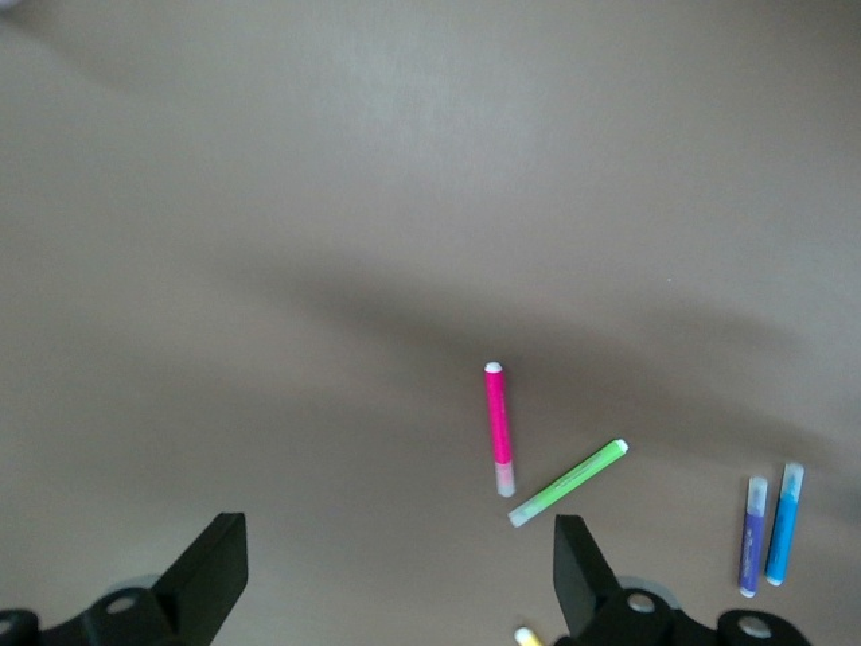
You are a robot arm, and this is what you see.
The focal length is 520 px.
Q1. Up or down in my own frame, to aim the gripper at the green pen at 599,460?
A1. down

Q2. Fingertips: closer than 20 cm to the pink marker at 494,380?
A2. no

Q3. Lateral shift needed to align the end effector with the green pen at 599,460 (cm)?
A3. right by 16.5 cm

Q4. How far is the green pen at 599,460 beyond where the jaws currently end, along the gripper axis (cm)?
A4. ~31.9 cm

